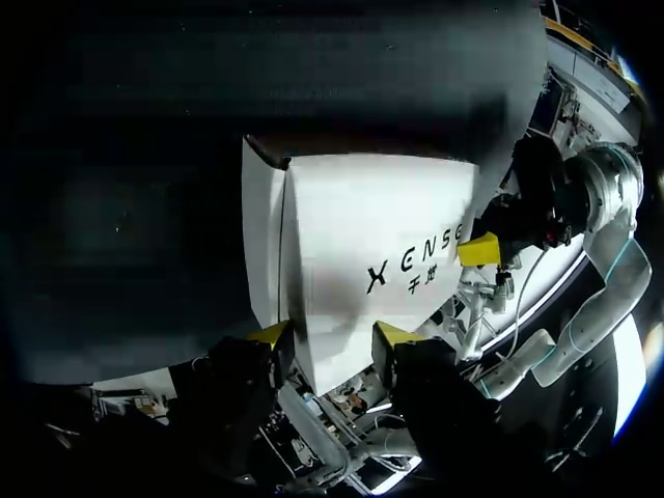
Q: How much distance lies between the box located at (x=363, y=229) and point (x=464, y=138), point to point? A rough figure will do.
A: Approximately 208 millimeters
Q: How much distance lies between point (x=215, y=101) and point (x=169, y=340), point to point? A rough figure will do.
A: Approximately 189 millimeters
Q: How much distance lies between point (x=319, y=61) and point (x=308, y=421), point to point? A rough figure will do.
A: Approximately 1006 millimeters
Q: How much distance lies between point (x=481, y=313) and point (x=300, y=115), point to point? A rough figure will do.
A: Approximately 1548 millimeters
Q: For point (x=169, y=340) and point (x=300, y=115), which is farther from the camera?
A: Point (x=169, y=340)
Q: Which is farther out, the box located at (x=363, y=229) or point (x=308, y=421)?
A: Point (x=308, y=421)
